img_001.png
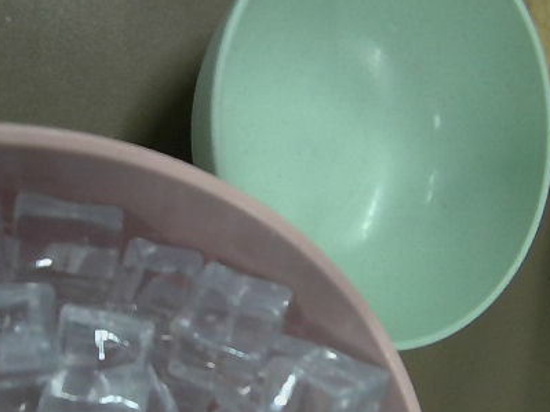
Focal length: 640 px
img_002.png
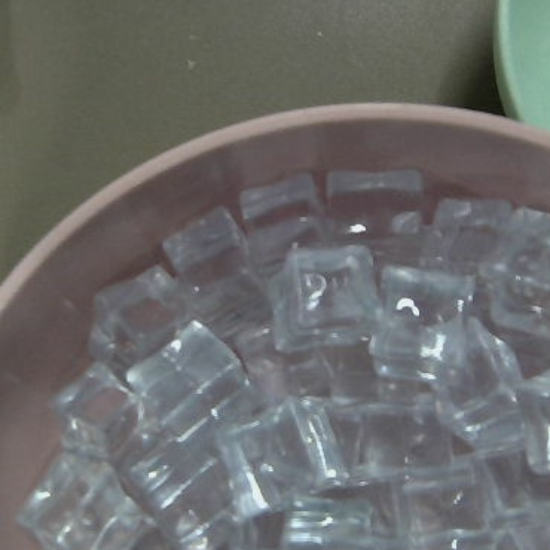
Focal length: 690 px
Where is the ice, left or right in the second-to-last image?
left
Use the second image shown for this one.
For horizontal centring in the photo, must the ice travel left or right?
left
